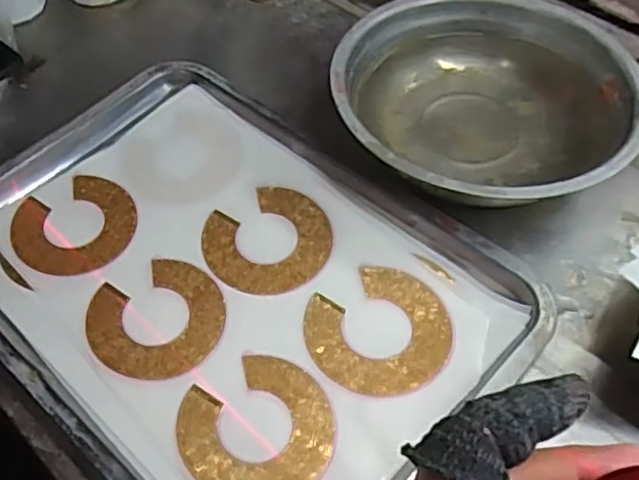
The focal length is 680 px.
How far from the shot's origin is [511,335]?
402mm

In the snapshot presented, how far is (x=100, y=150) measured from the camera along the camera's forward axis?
19.11 inches

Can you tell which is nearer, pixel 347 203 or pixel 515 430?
pixel 515 430

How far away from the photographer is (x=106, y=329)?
15.67 inches

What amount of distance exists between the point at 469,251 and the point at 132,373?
0.716ft

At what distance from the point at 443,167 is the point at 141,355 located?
24.1 cm

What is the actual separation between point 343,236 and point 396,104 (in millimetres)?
126

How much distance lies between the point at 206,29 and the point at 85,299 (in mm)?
293

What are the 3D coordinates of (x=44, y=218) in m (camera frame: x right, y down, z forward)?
(-0.190, -0.015, 0.448)

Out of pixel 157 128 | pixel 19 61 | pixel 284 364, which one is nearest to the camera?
pixel 284 364

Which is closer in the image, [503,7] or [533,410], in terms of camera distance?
[533,410]

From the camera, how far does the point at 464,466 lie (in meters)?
0.19

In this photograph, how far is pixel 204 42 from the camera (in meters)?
0.58

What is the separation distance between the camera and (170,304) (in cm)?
41.4

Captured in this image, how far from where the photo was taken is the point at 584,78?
514 mm

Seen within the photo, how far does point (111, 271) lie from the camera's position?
1.399ft

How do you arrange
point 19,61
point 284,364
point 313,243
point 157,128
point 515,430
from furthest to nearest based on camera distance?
1. point 19,61
2. point 157,128
3. point 313,243
4. point 284,364
5. point 515,430

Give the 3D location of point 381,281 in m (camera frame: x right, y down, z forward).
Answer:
(0.037, 0.026, 0.428)

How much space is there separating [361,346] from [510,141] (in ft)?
0.66

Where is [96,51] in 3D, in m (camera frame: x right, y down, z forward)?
(-0.198, -0.167, 0.582)

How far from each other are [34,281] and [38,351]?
5.8 centimetres

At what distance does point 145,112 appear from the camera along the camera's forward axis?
0.51m

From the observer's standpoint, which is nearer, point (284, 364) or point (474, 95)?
point (284, 364)
